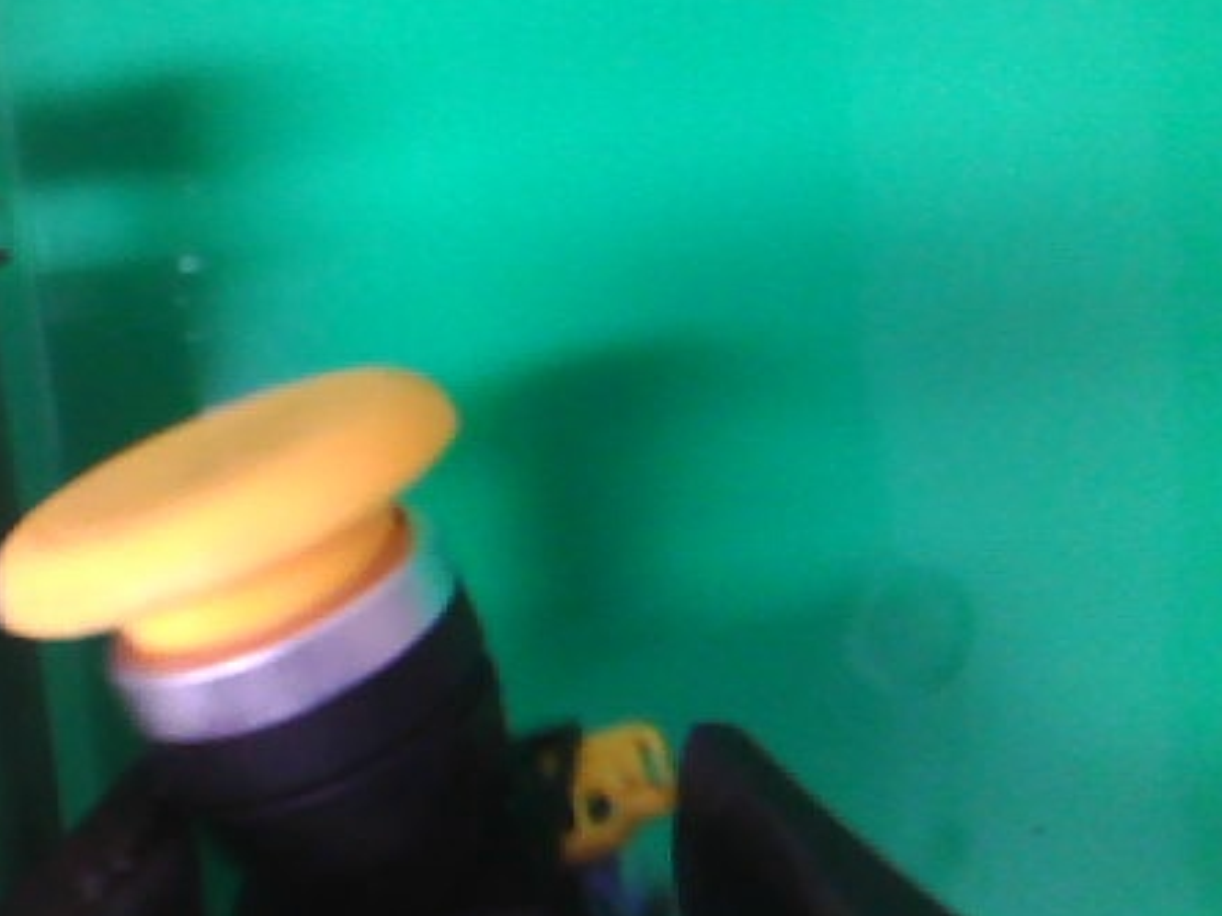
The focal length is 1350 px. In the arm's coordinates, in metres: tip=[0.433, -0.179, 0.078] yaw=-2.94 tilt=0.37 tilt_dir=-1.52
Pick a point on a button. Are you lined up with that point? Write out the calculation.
Button: at (268, 594)
Going straight down, the gripper lands at: (458, 848)
Error right in the picture: about -0.014 m
Error up in the picture: about 0.023 m
Picture right, in the arm's axes = (cos(yaw), sin(yaw)) = (cos(-2.94), sin(-2.94)) = (-0.980, -0.200)
Picture up, in the arm's axes = (-sin(yaw), cos(yaw)) = (0.200, -0.980)
Move = error right * picture right + error up * picture up = -0.014 * (-0.980, -0.200) + 0.023 * (0.200, -0.980) = (0.018, -0.020) m
Goal = tip + move = (0.433, -0.179) + (0.018, -0.020) = (0.451, -0.199) m
Length of the move = sqrt(0.018^2 + (-0.020)^2) = 0.027 m
Lined up (within 0.02 m)? 0.027 >= 0.02, so no
